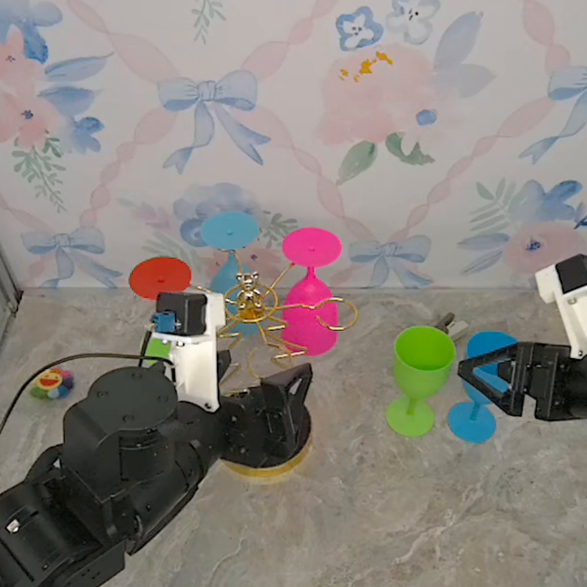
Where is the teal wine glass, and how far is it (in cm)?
(229, 232), 88.1 cm
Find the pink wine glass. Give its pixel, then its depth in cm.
(310, 306), 80.9 cm
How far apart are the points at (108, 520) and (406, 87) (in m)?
0.79
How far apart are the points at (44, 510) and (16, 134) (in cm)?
77.0
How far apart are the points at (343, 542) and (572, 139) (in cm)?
69.7
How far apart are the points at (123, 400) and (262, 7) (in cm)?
67.9
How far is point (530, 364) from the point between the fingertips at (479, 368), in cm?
9.7
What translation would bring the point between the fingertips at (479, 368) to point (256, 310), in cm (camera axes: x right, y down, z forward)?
-23.1, -6.9, 13.3
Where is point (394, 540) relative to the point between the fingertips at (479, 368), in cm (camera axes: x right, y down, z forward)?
-4.9, 23.9, 25.9
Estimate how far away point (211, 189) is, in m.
1.10
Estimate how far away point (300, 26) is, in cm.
91.5
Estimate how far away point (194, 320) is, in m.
0.51
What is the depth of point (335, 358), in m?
1.14
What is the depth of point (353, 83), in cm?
97.1
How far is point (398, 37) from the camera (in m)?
0.93
